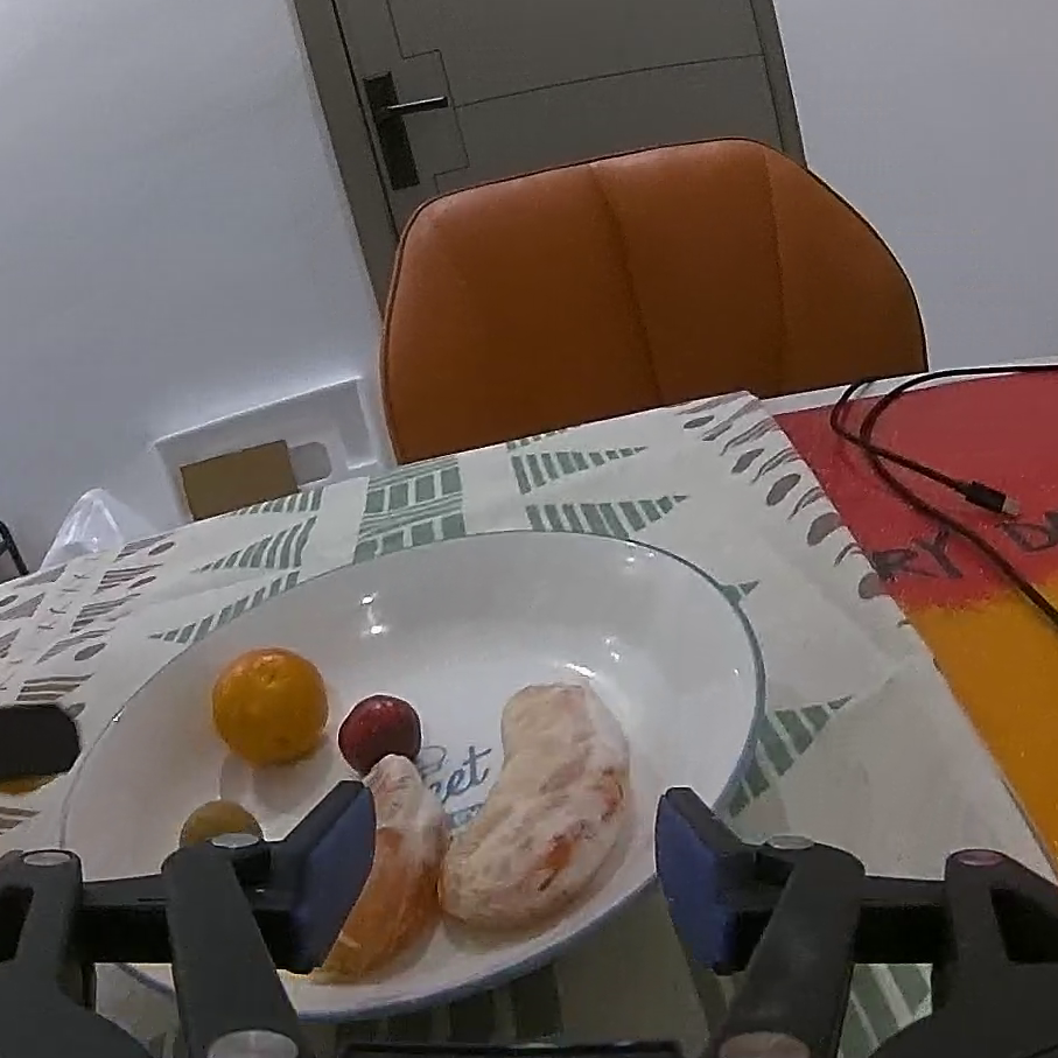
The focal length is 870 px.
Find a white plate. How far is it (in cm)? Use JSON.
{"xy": [449, 626], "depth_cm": 31.4}
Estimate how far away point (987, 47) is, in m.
0.787
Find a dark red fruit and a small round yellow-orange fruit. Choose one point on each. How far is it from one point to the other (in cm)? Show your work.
Dark red fruit: at (384, 727), depth ≈ 26.0 cm
Small round yellow-orange fruit: at (267, 700), depth ≈ 27.4 cm
Difference across the image ≈ 4.1 cm
Depth difference = 27.4 − 26.0 = 1.4 cm
Straight-line distance = √(difference across the image² + depth difference²) = √(4.1² + 1.4²) = 4.3 cm
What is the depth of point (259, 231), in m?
1.559
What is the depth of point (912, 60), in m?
0.973
